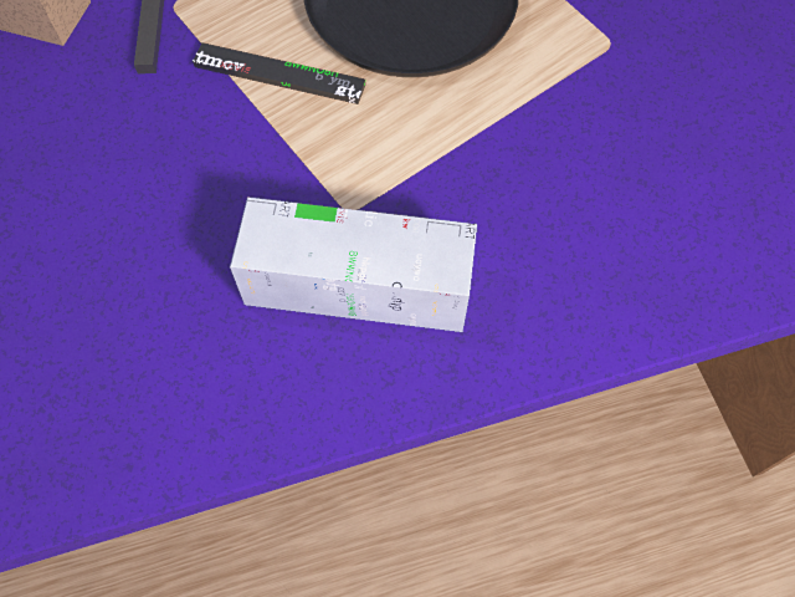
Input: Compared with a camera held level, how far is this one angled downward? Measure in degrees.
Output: 64°
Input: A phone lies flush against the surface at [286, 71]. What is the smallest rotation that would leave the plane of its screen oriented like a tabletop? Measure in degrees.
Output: 0°
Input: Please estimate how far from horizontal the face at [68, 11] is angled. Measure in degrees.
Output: 90°
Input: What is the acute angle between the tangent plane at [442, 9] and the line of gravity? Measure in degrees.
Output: 90°
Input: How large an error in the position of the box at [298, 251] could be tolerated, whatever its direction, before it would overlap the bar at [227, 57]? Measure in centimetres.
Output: 14.1cm
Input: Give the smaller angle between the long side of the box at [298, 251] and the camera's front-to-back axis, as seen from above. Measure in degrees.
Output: 83°
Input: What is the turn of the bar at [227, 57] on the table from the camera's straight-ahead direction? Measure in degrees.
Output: 75°
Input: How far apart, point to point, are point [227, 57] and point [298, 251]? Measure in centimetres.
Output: 24.2cm
